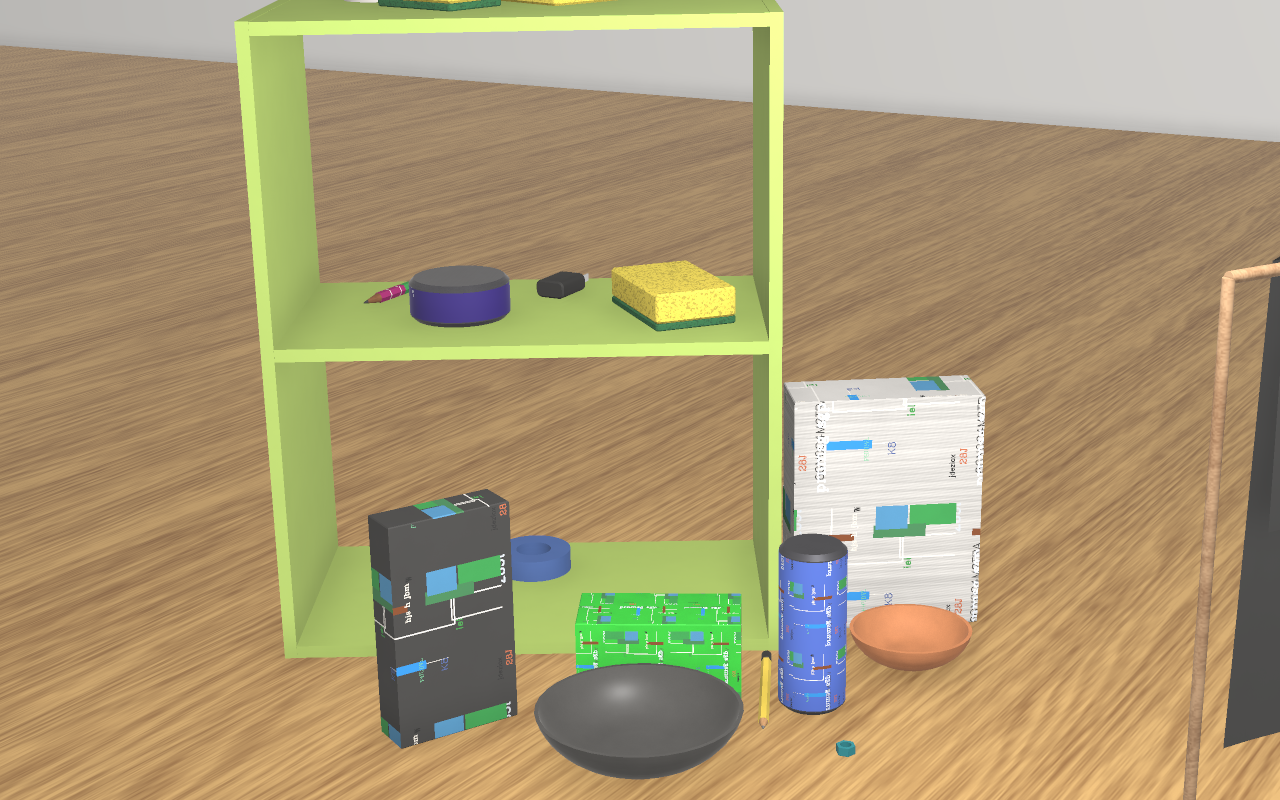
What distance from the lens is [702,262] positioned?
9.775 ft

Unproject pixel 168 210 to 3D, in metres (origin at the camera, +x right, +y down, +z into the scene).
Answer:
(-0.864, -0.347, 3.462)

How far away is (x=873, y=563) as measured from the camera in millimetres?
1613

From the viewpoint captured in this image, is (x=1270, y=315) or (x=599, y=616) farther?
(x=599, y=616)

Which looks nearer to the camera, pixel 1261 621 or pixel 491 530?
pixel 1261 621

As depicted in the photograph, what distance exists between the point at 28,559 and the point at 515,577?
1.594 feet

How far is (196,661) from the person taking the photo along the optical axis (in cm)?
158.8

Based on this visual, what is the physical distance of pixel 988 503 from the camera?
75.47 inches

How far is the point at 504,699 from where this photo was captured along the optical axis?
147.1cm

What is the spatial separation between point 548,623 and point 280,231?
15.82 inches

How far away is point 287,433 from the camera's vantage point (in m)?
1.56

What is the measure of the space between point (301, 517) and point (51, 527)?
1.352 ft

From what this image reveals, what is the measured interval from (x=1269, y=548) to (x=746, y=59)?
11.724 feet

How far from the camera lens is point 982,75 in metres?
4.29

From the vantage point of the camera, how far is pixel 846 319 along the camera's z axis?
8.618ft

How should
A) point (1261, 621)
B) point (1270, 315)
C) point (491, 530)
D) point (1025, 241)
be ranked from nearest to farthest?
1. point (1270, 315)
2. point (1261, 621)
3. point (491, 530)
4. point (1025, 241)

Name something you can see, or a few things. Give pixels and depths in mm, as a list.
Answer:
- bowl (639, 719): 1457 mm
- pencil (389, 293): 1659 mm

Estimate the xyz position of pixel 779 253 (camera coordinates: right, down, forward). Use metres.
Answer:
(0.110, -0.115, 1.488)
